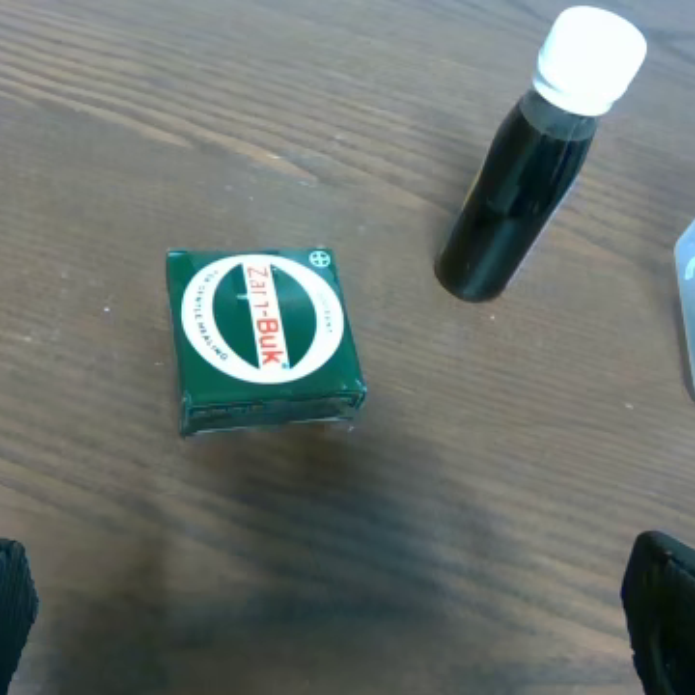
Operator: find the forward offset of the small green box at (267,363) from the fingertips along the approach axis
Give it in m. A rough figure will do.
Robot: Around 0.11m.
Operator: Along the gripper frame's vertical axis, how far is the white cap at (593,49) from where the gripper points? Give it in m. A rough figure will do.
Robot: Up by 0.07m.
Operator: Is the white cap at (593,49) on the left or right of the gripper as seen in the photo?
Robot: Right.
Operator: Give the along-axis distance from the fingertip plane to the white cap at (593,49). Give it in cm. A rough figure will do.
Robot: Around 14cm.
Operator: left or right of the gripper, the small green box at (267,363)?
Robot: Left.
